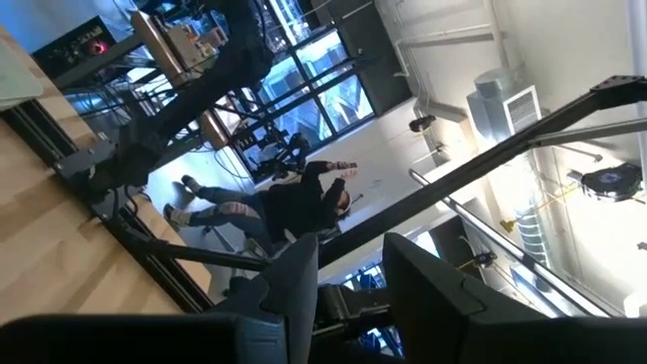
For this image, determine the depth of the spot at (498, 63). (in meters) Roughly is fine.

3.0 m

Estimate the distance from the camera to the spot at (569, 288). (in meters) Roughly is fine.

2.3 m

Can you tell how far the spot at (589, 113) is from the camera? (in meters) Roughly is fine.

0.7 m

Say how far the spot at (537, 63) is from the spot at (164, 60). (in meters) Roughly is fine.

2.7 m

